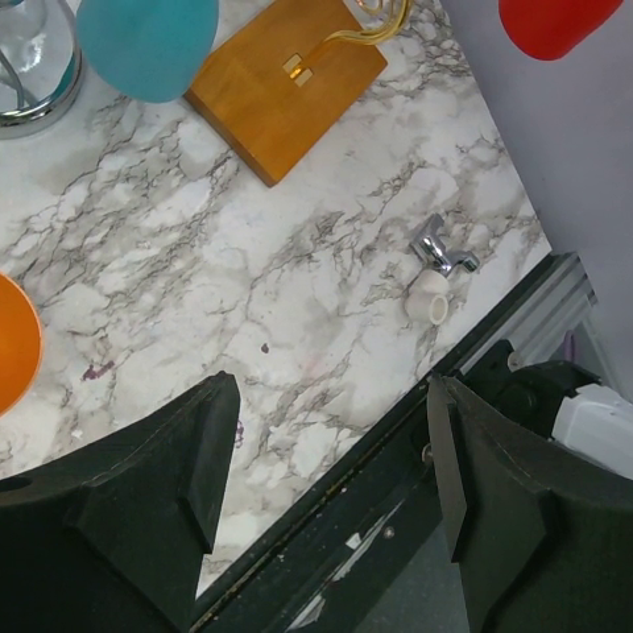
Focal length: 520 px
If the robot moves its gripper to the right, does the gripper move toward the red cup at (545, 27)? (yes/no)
yes

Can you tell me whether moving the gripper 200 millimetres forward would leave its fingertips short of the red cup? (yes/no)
yes

